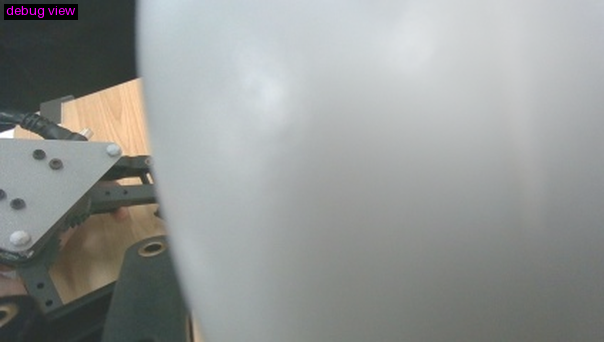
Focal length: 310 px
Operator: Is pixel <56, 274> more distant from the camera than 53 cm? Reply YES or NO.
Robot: NO
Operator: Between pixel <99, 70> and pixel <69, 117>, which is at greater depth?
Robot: pixel <99, 70>
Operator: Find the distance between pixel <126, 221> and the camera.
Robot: about 25.6 cm
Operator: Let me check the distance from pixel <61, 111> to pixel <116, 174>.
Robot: about 20.6 cm
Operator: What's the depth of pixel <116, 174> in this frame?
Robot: about 21.1 cm
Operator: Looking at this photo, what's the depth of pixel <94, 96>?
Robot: about 35.8 cm
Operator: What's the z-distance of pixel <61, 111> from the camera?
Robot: about 34.4 cm
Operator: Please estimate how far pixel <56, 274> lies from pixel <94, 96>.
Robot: about 21.6 cm
